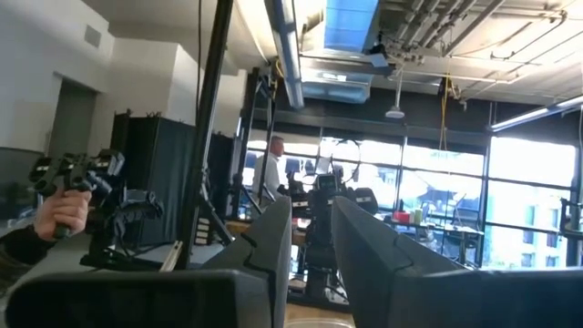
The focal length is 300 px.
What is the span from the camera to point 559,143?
441.7cm

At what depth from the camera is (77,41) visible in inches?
143.91

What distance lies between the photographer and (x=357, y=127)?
4.825 metres

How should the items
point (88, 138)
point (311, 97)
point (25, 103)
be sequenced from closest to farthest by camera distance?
point (25, 103), point (88, 138), point (311, 97)

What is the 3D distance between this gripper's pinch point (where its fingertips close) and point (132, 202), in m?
0.915

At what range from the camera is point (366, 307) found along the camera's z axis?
0.077m

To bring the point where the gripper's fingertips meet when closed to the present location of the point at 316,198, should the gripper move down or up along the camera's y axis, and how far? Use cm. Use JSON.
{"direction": "down", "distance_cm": 5.7}

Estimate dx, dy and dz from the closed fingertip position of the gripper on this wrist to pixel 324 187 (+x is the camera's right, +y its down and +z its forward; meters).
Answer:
(0.068, 0.036, 0.554)

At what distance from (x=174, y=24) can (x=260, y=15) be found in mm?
1420

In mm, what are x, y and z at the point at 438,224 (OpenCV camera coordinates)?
(2258, 935, 4455)

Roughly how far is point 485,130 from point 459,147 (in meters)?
0.478

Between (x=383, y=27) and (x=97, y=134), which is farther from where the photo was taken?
(x=97, y=134)

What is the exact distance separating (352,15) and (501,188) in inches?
140.63

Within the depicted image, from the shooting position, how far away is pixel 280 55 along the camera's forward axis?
10.334 feet

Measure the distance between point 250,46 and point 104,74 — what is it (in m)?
2.099

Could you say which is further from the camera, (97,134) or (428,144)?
(428,144)

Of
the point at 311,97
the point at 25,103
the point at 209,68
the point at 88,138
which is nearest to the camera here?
the point at 209,68

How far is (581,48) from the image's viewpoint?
10.519ft

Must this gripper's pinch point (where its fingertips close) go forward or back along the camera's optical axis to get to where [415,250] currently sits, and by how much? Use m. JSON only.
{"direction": "back", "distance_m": 0.041}

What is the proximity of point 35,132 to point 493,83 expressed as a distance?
5782mm

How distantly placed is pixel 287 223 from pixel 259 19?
3682 millimetres

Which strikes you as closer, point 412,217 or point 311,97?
point 412,217

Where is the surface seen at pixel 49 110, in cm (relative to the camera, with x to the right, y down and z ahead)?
(-281.8, -61.2, 344.4)

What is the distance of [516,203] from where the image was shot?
4.396 m

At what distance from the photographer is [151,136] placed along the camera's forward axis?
371.5cm

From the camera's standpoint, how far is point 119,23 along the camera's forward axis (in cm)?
410.6

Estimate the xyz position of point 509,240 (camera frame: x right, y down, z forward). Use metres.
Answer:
(3.239, 1.150, 4.304)
